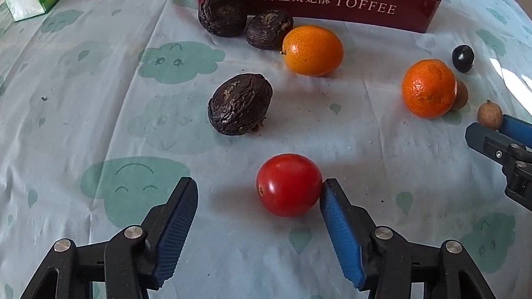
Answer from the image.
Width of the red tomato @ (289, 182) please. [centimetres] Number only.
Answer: 3.0
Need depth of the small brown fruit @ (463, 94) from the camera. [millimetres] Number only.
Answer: 149
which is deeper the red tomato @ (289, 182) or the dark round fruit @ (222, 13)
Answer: dark round fruit
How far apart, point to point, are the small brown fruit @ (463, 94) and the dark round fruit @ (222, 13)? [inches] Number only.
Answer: 7.7
